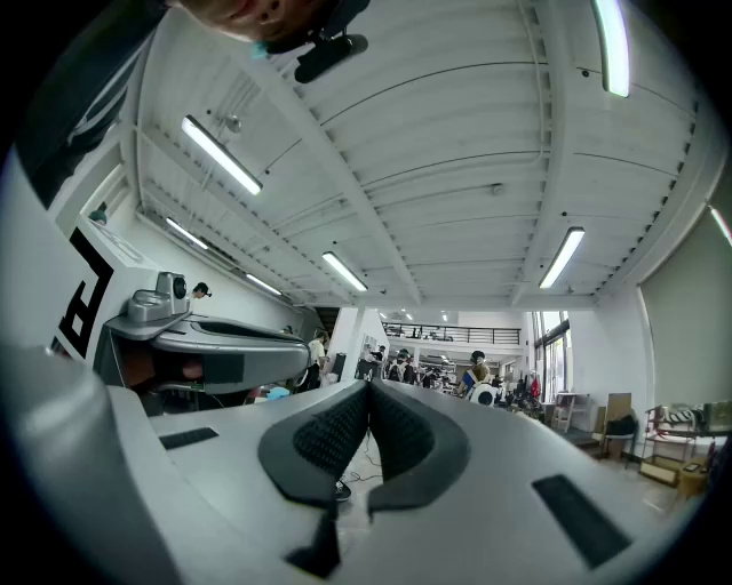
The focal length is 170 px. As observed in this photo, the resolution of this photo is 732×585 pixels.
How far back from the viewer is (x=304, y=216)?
2.516 meters

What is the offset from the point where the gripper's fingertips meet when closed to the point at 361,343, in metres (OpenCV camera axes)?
(-0.218, 1.380, 4.525)

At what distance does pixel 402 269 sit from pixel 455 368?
16.405 feet

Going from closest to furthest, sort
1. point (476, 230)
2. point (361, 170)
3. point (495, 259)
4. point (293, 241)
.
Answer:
point (361, 170) → point (476, 230) → point (495, 259) → point (293, 241)

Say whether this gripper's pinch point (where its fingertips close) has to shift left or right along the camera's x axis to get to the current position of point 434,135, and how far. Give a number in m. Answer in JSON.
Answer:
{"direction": "right", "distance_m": 0.584}

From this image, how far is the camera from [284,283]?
5040 mm

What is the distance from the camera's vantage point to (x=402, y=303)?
432.5 cm

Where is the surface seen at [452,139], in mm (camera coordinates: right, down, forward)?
(746, -1378, 1186)

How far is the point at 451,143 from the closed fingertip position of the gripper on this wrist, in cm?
195.0

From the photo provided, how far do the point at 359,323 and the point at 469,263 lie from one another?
10.073 ft

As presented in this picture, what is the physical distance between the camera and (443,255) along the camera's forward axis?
266.5 cm

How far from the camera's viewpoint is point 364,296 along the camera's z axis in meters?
4.854

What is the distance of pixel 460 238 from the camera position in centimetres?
223.9

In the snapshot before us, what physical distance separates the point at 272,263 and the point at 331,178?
10.726 ft

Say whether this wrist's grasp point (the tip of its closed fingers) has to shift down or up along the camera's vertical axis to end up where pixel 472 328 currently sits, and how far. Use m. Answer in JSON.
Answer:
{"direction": "down", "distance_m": 1.289}

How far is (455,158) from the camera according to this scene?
4.368ft

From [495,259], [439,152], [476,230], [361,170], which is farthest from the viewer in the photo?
[495,259]

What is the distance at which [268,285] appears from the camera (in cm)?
492.0

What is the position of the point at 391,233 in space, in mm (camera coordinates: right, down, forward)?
(323, -866, 2512)

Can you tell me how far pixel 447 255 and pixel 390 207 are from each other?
124.5 cm

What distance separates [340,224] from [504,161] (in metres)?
2.234

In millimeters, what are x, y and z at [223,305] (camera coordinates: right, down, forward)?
(-4334, 426, 4218)

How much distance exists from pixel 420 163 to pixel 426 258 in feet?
5.299

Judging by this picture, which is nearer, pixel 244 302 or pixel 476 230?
pixel 476 230

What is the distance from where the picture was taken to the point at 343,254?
10.666 ft

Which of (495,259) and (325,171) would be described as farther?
(495,259)

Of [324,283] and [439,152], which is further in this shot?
[324,283]
